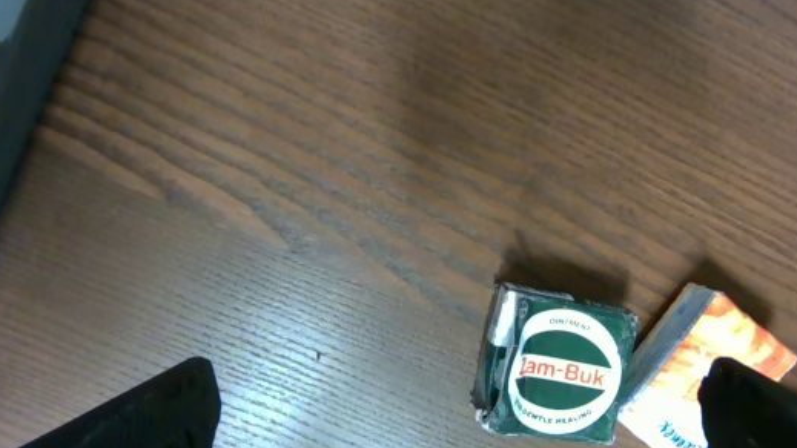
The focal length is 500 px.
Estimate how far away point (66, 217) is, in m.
0.223
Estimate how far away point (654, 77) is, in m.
0.243
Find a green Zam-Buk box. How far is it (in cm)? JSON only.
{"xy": [559, 341], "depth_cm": 21.4}
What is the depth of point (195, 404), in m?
0.089
